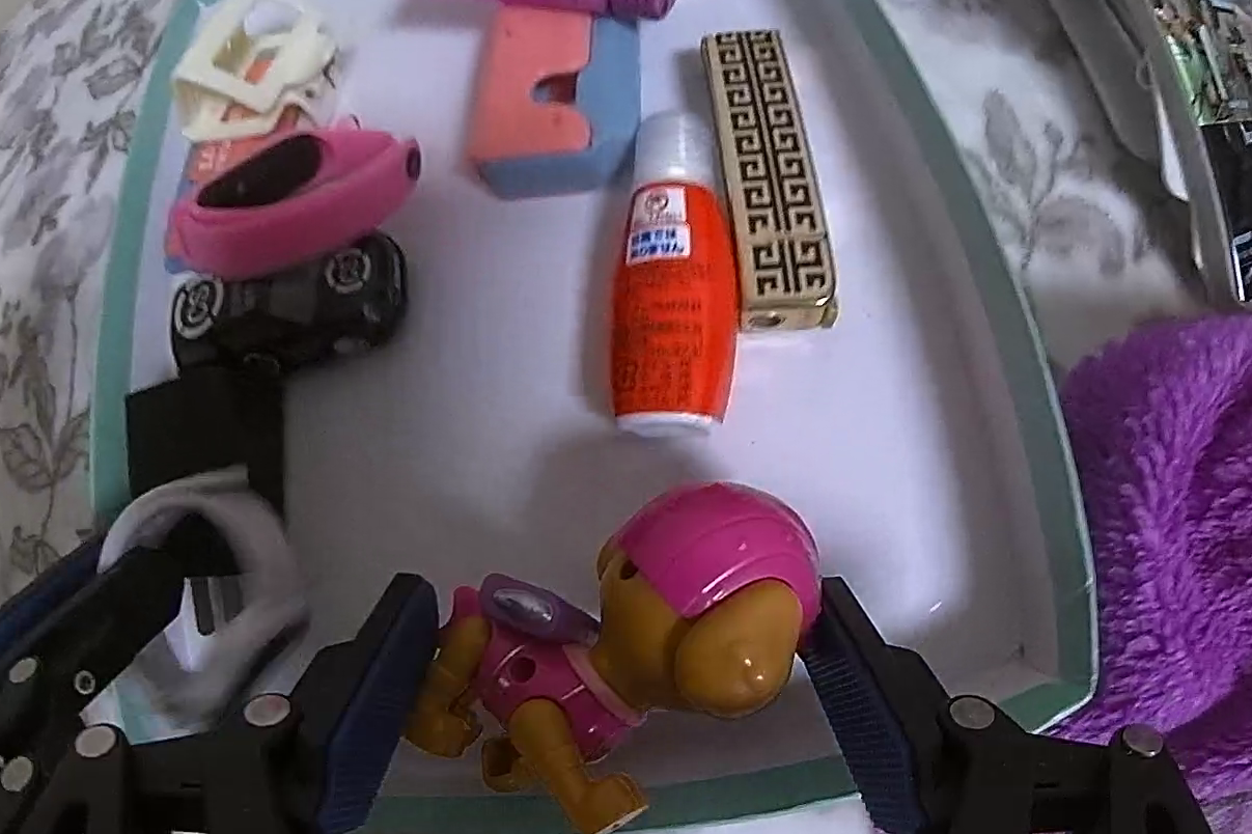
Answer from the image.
Question: Looking through the camera, how would the orange-and-white glue bottle at 676,275 have to move, left/right, up/down and forward/back, to end up at the gold patterned lighter at 785,260?
[a] right: 2.3 centimeters; up: 0.4 centimeters; forward: 0.2 centimeters [b] left: 2.3 centimeters; up: 0.4 centimeters; forward: 0.2 centimeters
Answer: [a]

Question: Is the width of the orange-and-white glue bottle larger than 1 centimeter?
[a] No [b] Yes
Answer: [b]

Question: in the picture, is the gold patterned lighter down or up relative to the toy dog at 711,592?
[a] down [b] up
Answer: [b]

